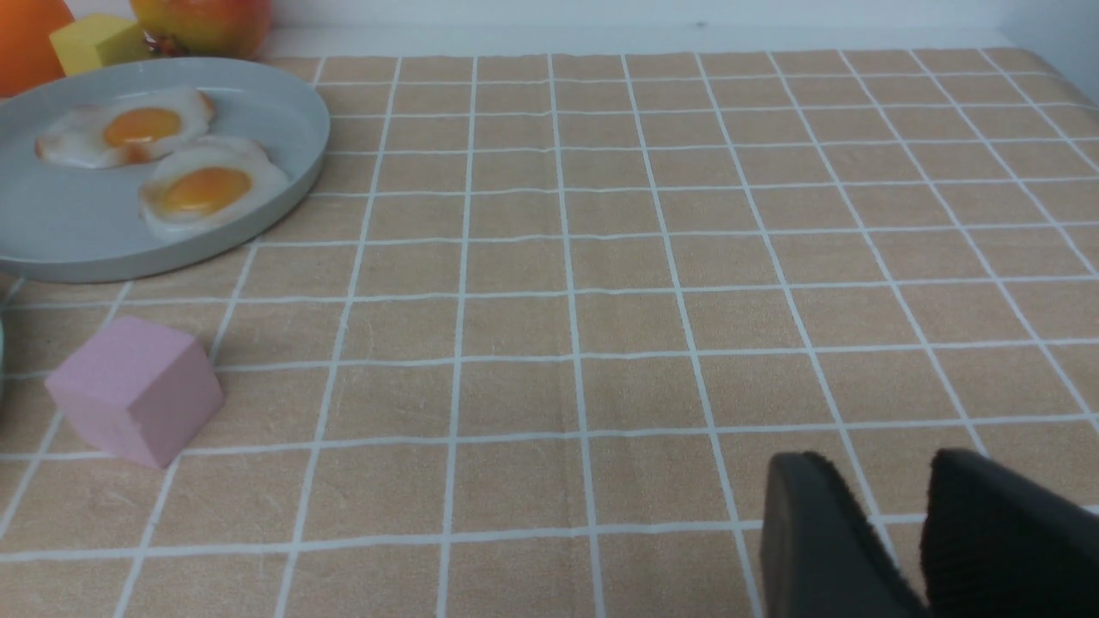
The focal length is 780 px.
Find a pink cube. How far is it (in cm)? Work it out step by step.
Location: (135, 389)
Opposite edges: (87, 442), (192, 336)
Apparent size = sqrt((192 - 87)**2 + (442 - 336)**2) = 149 px
Physical size ~ 5.3 cm
Distance = focal length * physical size / apparent size = 780 * 5.3 / 149 = 27.7 cm
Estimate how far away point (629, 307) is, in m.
0.333
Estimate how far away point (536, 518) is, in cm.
25.9
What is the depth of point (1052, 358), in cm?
31.5
